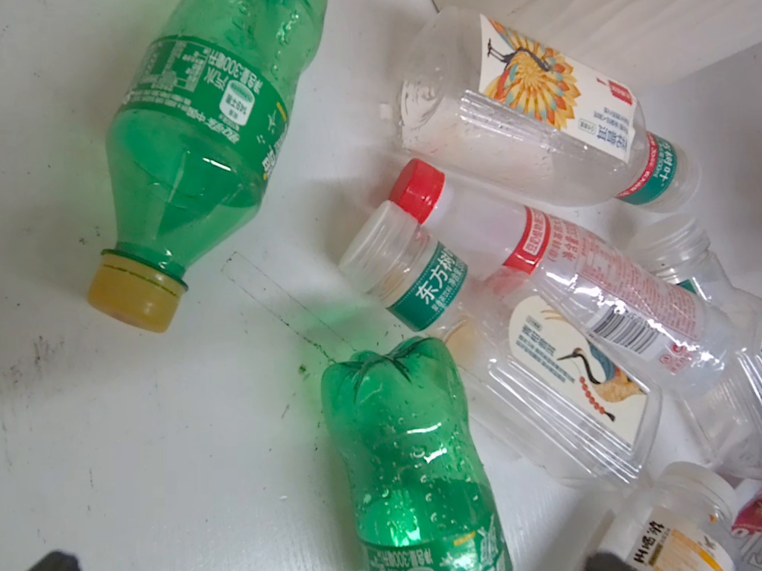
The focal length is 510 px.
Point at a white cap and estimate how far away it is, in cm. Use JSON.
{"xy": [696, 475], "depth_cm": 29.2}
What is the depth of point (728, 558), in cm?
26.2
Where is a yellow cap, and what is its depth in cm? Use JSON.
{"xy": [140, 296], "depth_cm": 17.5}
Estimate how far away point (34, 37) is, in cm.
21.2
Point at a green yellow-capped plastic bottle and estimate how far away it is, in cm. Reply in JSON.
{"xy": [195, 134], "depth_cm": 17.5}
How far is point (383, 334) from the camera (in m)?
0.26
